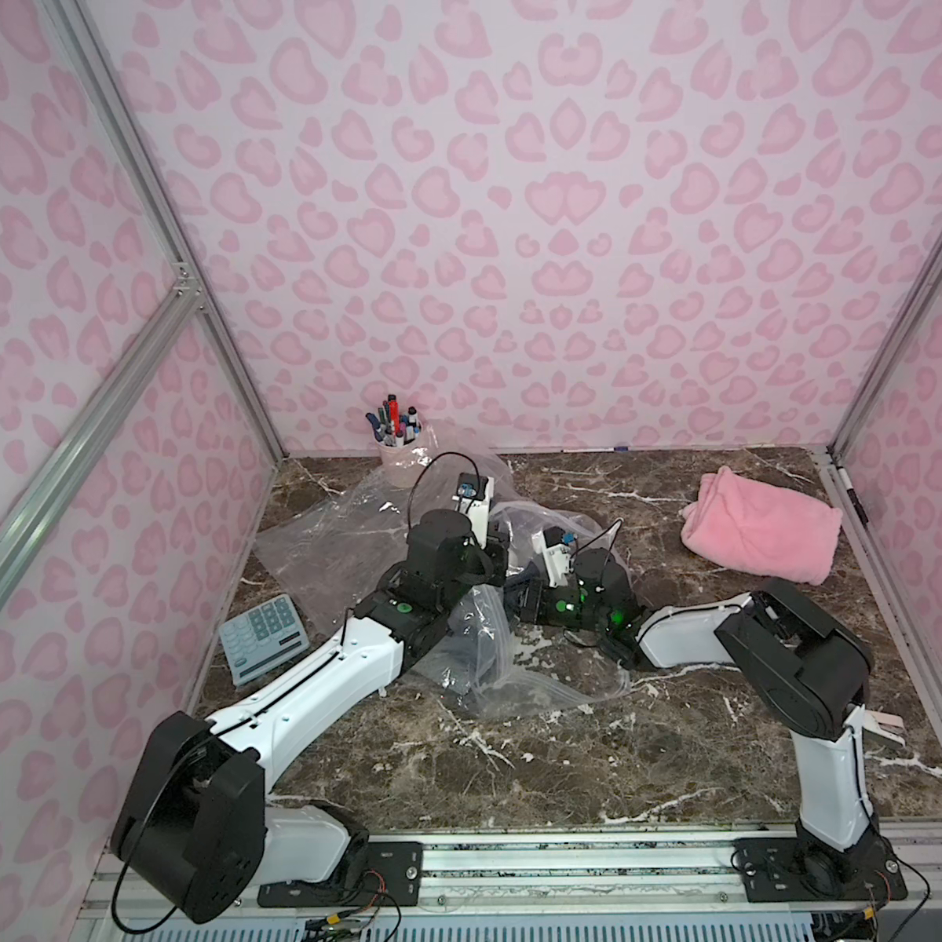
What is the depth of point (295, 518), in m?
1.103
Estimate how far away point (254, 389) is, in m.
1.133
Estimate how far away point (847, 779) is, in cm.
58.4
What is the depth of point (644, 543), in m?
1.089
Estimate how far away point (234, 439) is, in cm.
112.4
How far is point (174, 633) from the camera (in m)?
0.941
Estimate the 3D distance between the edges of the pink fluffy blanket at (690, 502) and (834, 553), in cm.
25.4
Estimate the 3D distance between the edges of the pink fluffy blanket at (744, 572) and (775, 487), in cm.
19.0
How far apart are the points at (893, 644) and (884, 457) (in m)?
0.378
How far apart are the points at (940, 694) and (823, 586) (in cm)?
23.0
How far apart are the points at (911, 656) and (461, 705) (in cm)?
73.8
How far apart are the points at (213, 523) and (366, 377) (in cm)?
38.4
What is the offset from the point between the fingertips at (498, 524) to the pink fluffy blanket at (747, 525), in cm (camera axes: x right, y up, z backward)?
44.0, -1.0, -22.1
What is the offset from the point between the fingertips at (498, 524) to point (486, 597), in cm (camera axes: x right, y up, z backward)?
-1.4, -9.8, 3.8
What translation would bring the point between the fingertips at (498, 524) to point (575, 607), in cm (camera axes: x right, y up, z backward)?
10.9, -11.6, 2.0
